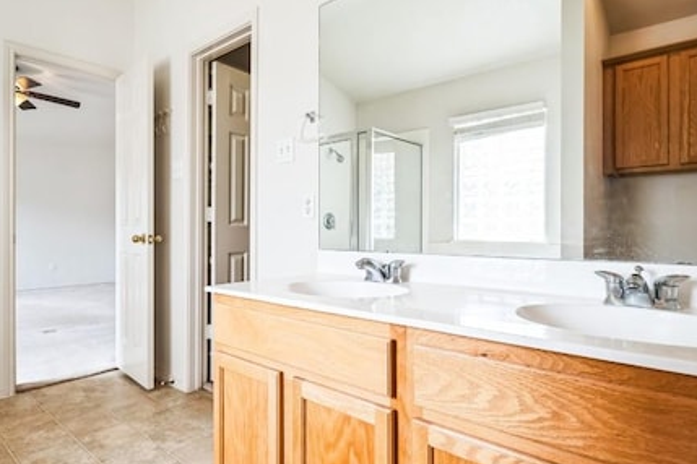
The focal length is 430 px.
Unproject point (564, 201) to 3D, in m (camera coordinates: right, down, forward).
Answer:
(0.64, -0.09, 1.28)

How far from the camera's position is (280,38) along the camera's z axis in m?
2.08

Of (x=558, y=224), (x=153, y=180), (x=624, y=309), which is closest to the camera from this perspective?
(x=624, y=309)

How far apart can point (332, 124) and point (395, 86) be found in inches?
12.6

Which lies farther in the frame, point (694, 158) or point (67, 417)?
point (67, 417)

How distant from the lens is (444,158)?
60.7 inches

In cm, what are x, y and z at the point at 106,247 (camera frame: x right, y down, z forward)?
(-433, 28, 775)

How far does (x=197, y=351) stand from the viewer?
264 cm

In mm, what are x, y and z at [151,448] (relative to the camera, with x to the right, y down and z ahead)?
(-897, 990, 1959)

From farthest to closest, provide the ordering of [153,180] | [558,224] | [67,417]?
[153,180] > [67,417] > [558,224]

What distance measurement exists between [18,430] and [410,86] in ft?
8.08

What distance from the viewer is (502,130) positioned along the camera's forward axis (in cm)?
140

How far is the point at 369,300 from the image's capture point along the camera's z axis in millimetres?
1170

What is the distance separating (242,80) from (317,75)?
3.74 feet

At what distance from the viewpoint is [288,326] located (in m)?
1.19

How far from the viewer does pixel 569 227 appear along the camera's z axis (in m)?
1.26

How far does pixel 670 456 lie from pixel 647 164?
0.79 meters

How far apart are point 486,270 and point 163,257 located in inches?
88.7

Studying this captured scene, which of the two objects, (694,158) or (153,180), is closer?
(694,158)

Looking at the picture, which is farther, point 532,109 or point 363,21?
point 363,21

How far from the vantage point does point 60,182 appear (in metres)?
7.17

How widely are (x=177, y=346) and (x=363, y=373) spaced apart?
6.82 feet

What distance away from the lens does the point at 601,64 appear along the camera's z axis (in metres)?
1.21
